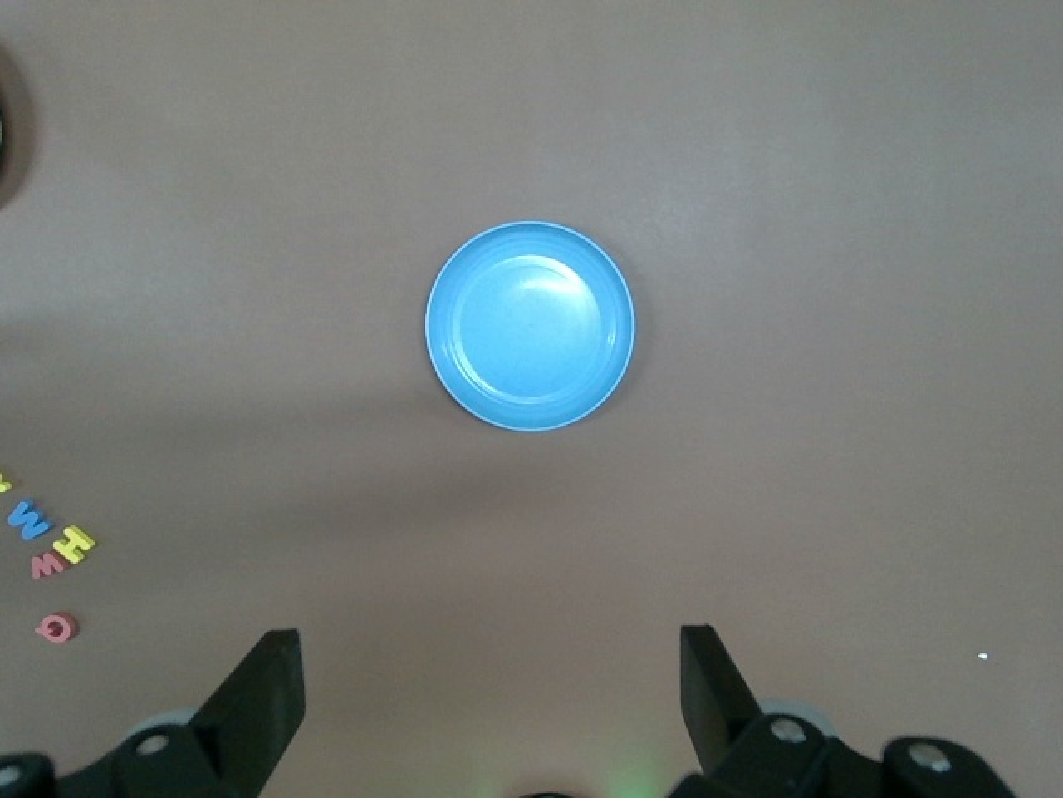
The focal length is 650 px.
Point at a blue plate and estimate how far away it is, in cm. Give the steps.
Location: (529, 320)
Edge pixels: (426, 325), (635, 325)
Size in the image = 635 - 426 = 209 px
Physical size ≈ 19.8 cm
Distance = focal length × physical size / size in the image = 650 × 19.8 / 209 = 61.6 cm
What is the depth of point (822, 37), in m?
0.58
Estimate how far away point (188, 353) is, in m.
0.65
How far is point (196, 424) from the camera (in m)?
0.66
